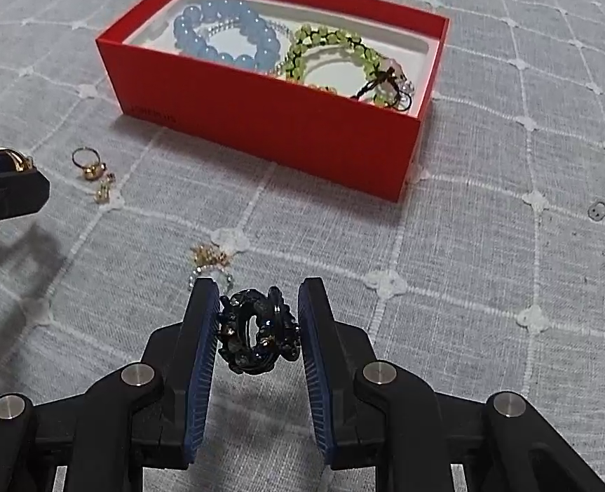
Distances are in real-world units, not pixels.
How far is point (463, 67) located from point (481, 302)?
0.607ft

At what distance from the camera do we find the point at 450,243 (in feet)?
0.672

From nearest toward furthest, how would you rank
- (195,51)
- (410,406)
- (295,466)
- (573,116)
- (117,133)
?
(410,406), (295,466), (195,51), (117,133), (573,116)

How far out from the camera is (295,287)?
0.628ft

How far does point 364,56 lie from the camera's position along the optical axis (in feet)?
0.718

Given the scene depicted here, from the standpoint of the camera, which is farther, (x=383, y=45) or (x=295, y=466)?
(x=383, y=45)

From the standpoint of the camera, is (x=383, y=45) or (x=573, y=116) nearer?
(x=383, y=45)

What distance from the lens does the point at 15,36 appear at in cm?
30.1

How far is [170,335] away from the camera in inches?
3.60

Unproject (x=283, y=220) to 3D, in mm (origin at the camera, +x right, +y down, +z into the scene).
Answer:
(-9, -12, 211)

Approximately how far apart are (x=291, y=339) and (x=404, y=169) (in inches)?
4.46

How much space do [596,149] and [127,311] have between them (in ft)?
1.001

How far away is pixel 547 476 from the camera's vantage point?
56 mm

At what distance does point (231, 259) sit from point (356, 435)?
140 millimetres

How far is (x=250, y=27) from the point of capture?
0.227 m

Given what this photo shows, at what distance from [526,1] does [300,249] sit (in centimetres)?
38.4

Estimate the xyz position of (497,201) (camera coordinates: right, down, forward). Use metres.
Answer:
(0.107, -0.021, 0.219)

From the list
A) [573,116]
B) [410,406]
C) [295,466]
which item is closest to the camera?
[410,406]

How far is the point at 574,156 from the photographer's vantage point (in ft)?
0.789

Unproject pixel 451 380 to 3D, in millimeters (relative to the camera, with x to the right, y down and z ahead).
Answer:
(63, 58, 170)

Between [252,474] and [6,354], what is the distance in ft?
0.403

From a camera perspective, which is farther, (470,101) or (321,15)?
(470,101)

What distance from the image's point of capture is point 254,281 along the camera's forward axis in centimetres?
19.4
